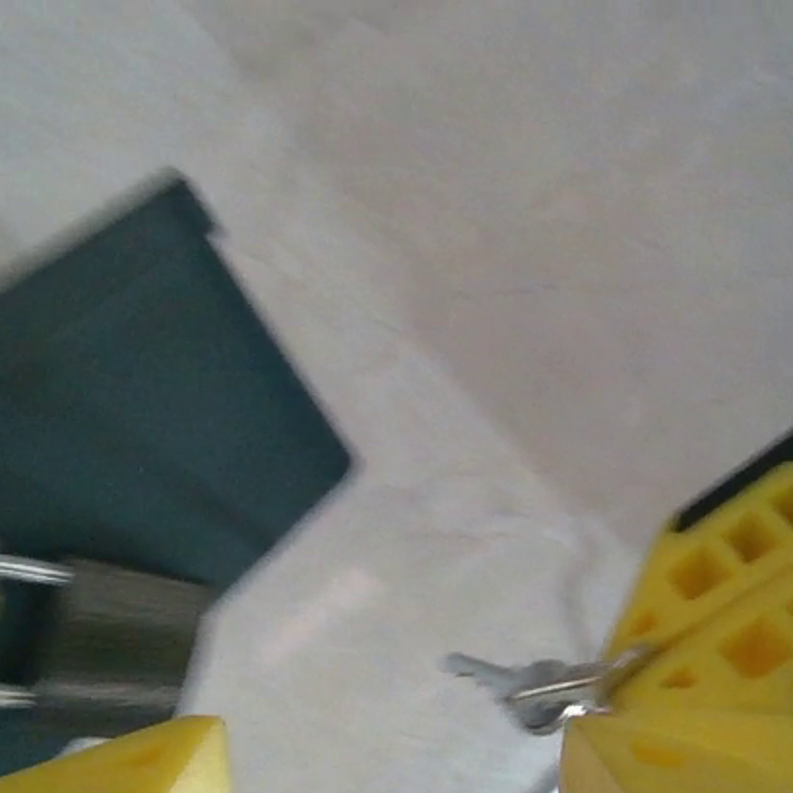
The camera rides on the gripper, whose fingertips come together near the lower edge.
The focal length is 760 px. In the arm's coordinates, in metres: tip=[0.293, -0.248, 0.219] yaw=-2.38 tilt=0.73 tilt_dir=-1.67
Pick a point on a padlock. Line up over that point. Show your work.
Padlock: at (115, 658)
Going straight down, the gripper lands at: (209, 654)
Error right in the picture ~ -0.017 m
Error up in the picture ~ 0.001 m
Picture right, in the arm's axes = (cos(yaw), sin(yaw)) = (cos(-2.38), sin(-2.38)) = (-0.724, -0.690)
Picture up, in the arm's axes = (-sin(yaw), cos(yaw)) = (0.690, -0.724)
Move = error right * picture right + error up * picture up = -0.017 * (-0.724, -0.690) + 0.001 * (0.690, -0.724) = (0.013, 0.011) m
Goal = tip + move = (0.293, -0.248) + (0.013, 0.011) = (0.306, -0.237) m
Length of the move = sqrt(0.013**2 + 0.011**2) = 0.017 m
Lined up to begin with (within 0.02 m)? 0.017 < 0.02, so yes
